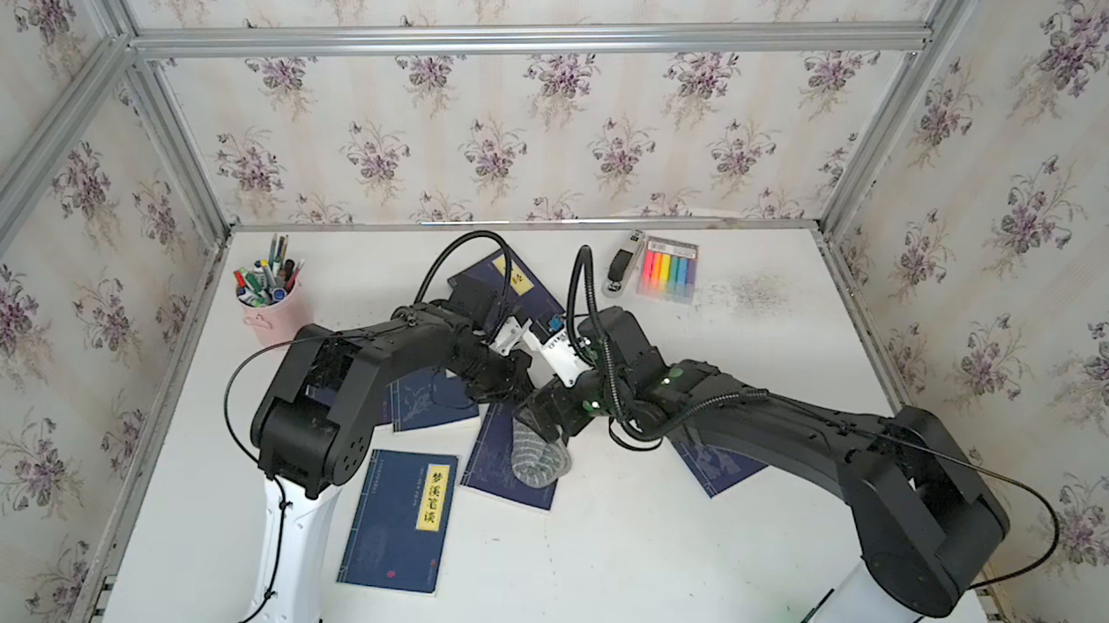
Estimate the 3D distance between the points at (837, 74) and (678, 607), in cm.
85.4
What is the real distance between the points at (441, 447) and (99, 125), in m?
0.645
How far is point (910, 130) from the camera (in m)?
1.059
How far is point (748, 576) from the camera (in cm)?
83.7
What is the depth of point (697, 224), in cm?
127.8
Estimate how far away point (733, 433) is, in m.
0.591
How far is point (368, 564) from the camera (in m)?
0.833
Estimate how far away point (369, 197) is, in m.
1.230
